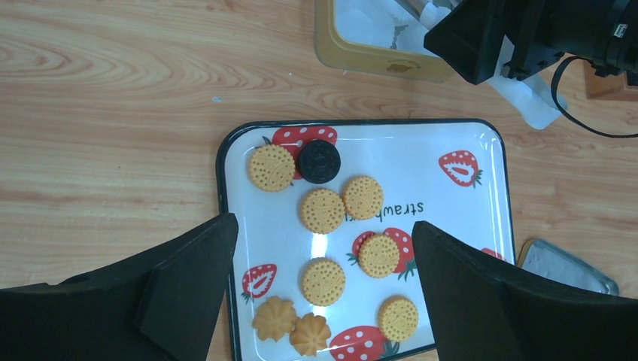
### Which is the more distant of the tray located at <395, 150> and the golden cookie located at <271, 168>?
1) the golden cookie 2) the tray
2

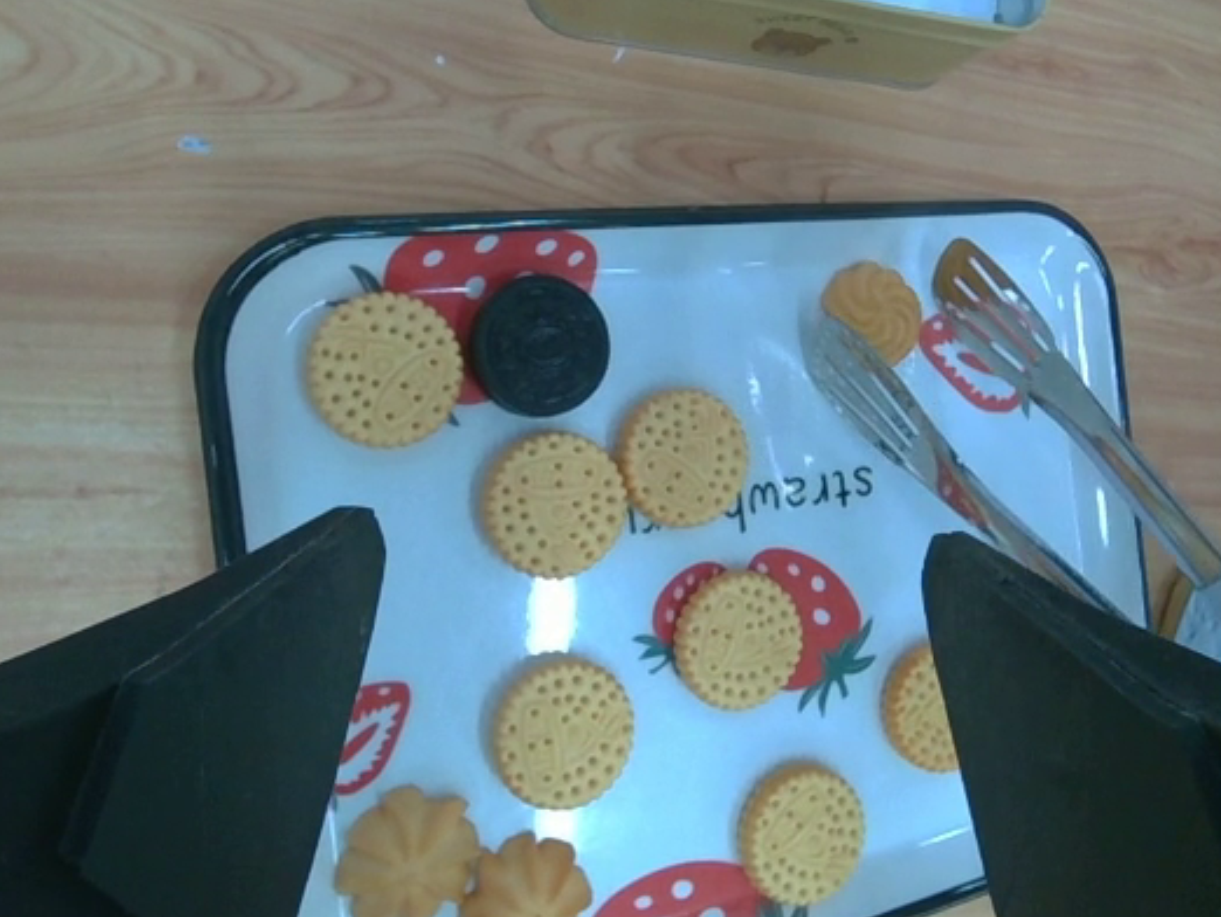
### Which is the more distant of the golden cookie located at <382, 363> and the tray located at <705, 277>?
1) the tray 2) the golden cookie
1

